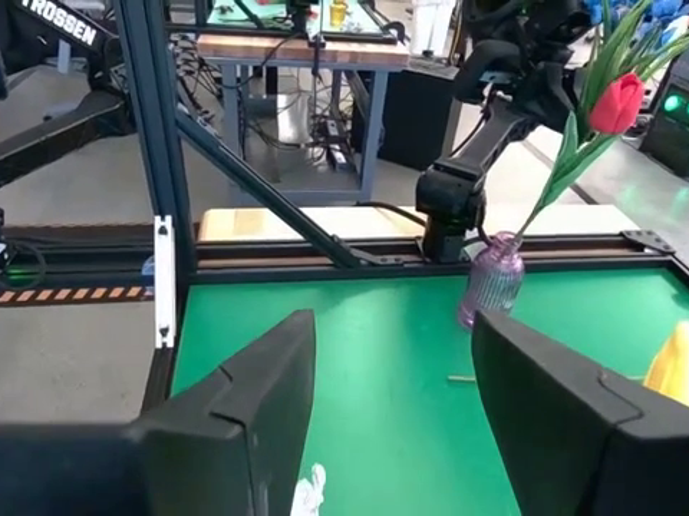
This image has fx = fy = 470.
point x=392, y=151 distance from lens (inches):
111.1
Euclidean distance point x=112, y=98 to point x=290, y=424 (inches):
25.1
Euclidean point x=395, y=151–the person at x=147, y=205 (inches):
Not in frame
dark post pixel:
x=155, y=171
